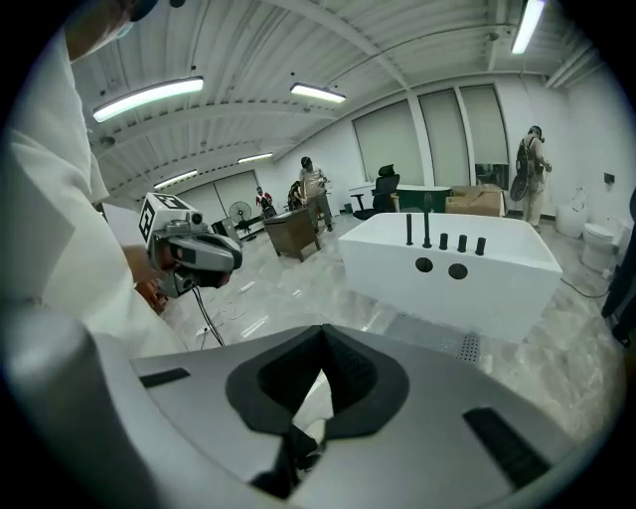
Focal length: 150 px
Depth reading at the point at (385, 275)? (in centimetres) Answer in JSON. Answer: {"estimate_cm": 106}
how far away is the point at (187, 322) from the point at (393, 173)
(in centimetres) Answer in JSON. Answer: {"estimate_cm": 376}
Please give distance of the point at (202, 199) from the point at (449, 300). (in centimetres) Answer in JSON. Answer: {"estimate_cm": 658}
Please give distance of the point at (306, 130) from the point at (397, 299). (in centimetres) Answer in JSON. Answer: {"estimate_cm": 520}
